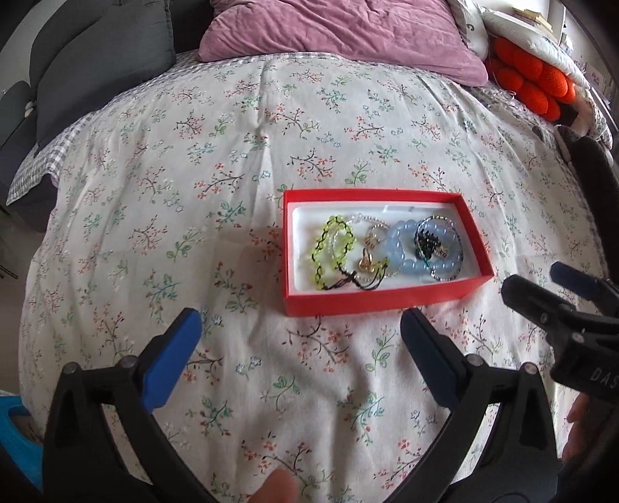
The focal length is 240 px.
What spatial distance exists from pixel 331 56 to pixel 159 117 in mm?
376

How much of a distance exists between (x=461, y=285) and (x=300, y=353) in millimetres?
145

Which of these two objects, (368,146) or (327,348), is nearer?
(327,348)

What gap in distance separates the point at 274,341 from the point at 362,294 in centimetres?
8.4

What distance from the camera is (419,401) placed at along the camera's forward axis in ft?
0.513

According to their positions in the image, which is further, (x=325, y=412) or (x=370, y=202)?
(x=370, y=202)

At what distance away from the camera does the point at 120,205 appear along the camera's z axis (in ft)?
0.870

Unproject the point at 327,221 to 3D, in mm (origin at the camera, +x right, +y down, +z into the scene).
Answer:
(24, -19, 200)

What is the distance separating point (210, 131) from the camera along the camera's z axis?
31.3 cm

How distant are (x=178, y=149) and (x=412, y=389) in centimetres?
41.1

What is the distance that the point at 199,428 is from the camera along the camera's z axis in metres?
0.143

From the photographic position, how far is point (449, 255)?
0.597 ft

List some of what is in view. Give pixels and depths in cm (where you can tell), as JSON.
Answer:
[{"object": "floral bedspread", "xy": [232, 155], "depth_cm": 28.2}, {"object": "shallow box", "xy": [387, 300], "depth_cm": 16.8}, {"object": "small gold charm", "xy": [366, 265], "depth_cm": 18.2}, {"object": "yellow-green beaded bracelet", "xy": [334, 248]}, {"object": "pale blue bead bracelet", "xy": [404, 254]}]

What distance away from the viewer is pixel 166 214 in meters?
0.248

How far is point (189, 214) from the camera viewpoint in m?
0.247

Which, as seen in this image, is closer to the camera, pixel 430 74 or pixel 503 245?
pixel 503 245

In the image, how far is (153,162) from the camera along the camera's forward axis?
11.44 inches

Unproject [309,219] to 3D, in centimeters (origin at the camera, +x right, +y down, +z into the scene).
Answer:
(0.8, -2.0, 20.0)
